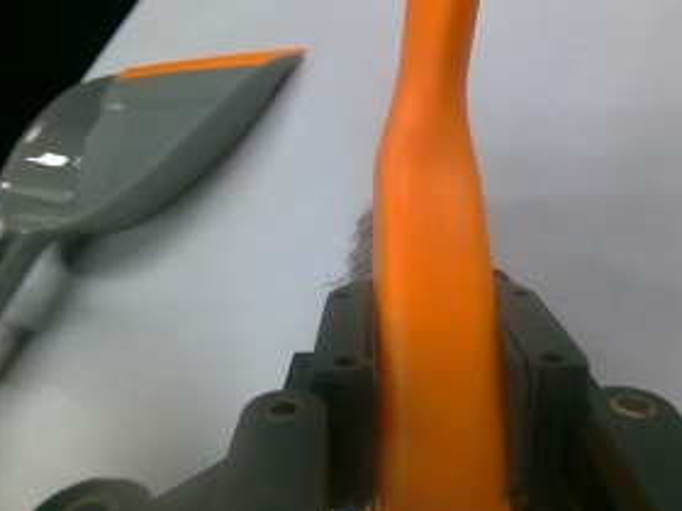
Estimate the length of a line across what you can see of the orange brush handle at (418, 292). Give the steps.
Physical size ≈ 1.9 cm
Endpoints: (376, 292), (493, 292)
Size in pixels = 493 - 376 = 117 px
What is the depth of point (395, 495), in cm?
7.5
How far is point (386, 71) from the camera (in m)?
0.247
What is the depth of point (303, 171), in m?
0.242
